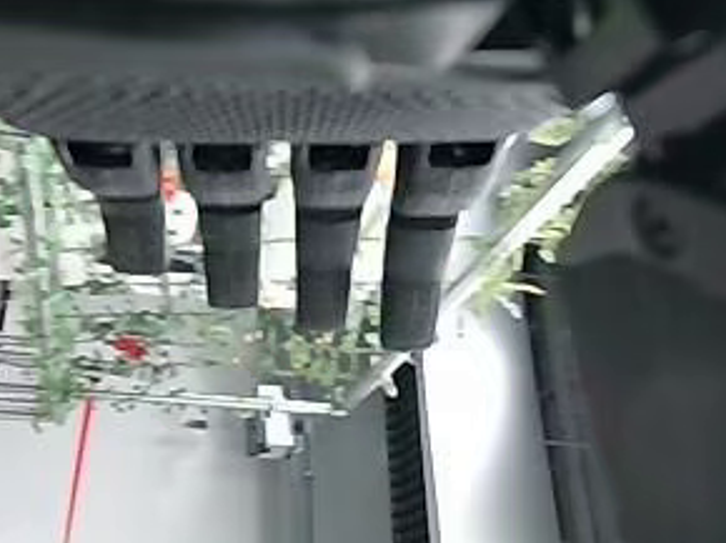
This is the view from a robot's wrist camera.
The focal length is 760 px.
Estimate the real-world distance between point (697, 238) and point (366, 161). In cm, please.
It comes to 6.1 cm.
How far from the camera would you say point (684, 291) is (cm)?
8.1 cm.
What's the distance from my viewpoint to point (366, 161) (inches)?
Roughly 5.0 in from the viewpoint.
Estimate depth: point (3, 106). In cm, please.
7.2 cm from the camera.
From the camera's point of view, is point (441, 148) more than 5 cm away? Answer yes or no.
yes
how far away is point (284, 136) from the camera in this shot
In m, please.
Maybe 0.091 m.
